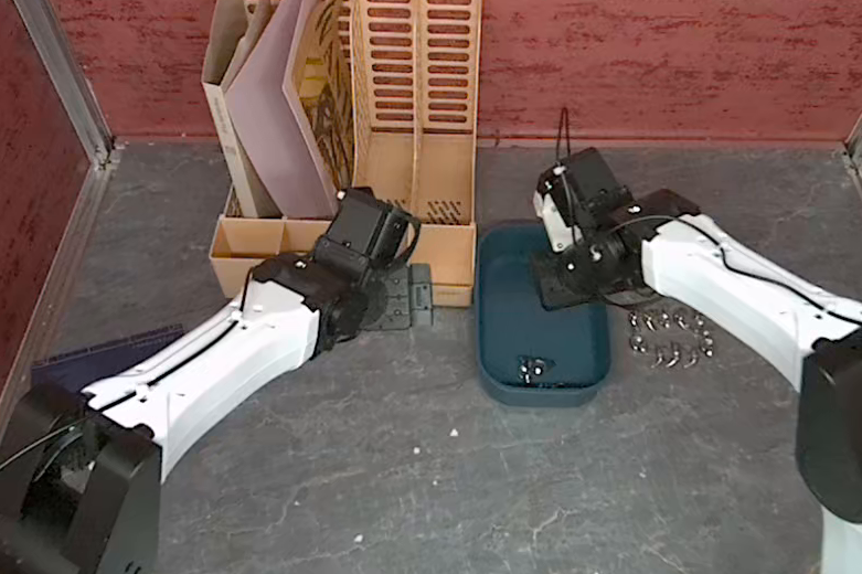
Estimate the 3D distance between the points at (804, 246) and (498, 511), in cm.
58.1
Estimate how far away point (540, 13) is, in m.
1.09
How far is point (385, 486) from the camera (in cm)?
90.1
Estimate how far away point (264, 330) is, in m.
0.57
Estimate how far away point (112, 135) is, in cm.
126.2
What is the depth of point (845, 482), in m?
0.53
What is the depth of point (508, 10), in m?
1.09
